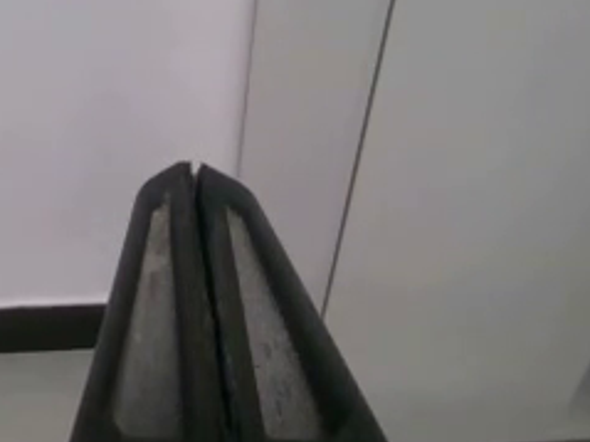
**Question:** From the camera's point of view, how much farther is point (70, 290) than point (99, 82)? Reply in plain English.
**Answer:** 151 millimeters farther.

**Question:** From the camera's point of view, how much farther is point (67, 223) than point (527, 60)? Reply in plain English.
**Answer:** 342 millimeters farther.

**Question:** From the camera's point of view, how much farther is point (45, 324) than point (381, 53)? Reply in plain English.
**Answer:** 441 millimeters farther.

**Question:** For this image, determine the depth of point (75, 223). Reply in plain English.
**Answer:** Close to 910 millimeters.

